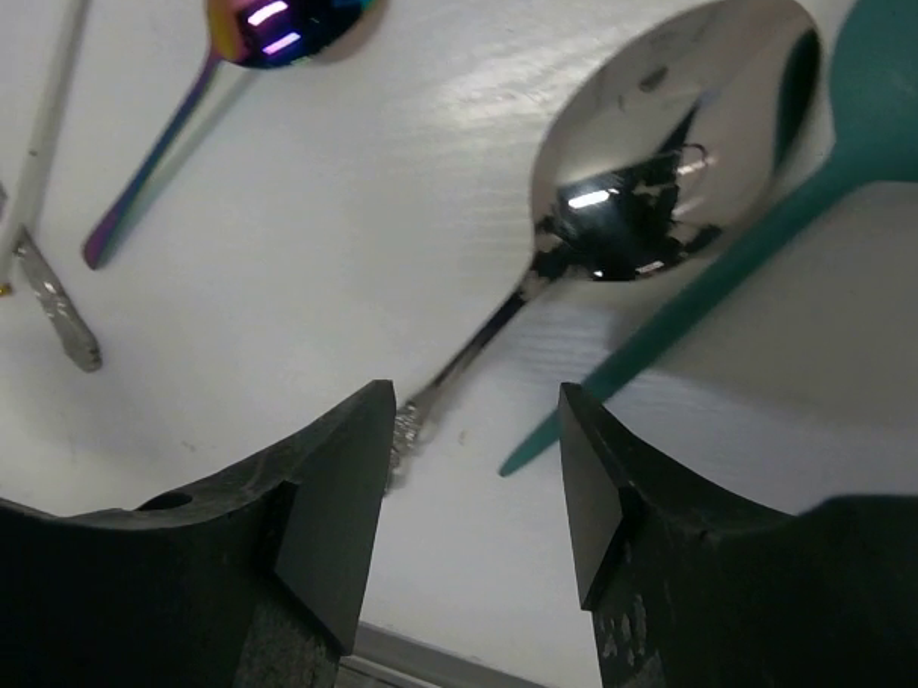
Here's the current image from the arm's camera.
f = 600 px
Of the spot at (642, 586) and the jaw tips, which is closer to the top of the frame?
The jaw tips.
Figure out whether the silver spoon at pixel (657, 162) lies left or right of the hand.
Right.
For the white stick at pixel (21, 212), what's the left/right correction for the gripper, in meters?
Left 0.217 m.
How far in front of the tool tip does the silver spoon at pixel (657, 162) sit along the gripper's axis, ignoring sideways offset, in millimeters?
31 mm.
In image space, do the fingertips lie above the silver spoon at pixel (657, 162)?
No.
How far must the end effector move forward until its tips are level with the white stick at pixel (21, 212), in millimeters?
132 mm.
